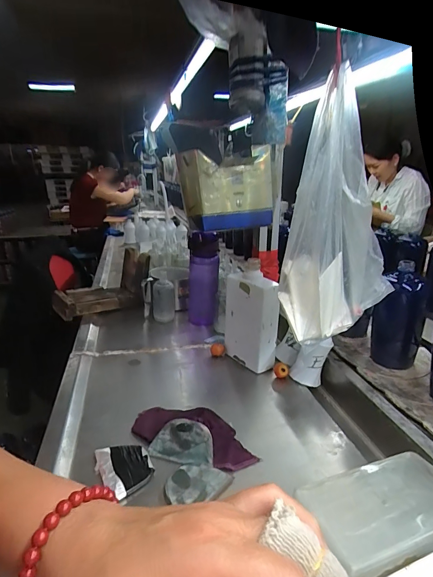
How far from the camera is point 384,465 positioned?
0.398 metres

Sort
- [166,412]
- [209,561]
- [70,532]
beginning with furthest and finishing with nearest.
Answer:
[166,412]
[70,532]
[209,561]

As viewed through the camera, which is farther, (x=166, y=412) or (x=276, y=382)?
(x=276, y=382)

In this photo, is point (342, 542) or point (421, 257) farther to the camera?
point (421, 257)

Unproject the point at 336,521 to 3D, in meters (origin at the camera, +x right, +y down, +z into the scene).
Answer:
(0.115, 0.223, 0.334)

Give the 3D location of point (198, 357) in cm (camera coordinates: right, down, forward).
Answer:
(-3.8, 14.4, 73.0)

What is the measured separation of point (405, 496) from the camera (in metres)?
0.361

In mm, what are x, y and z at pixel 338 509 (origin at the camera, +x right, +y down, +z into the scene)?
(120, 218, 345)

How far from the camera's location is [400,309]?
2.183ft

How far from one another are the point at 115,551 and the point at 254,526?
0.066 meters

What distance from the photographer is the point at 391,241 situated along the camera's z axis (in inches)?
38.68

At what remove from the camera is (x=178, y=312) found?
976mm

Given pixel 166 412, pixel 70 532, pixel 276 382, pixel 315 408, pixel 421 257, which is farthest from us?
pixel 421 257

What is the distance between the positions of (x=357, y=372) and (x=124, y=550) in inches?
21.22

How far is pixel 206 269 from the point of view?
2.779 ft

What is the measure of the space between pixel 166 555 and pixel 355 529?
25.7 centimetres

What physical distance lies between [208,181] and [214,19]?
0.876 ft

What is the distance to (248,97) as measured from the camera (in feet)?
2.061

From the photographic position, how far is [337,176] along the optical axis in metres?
0.447

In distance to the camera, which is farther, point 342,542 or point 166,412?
point 166,412

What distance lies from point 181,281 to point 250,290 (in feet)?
1.037

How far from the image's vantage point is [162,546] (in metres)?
0.157

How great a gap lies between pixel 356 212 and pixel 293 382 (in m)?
0.328
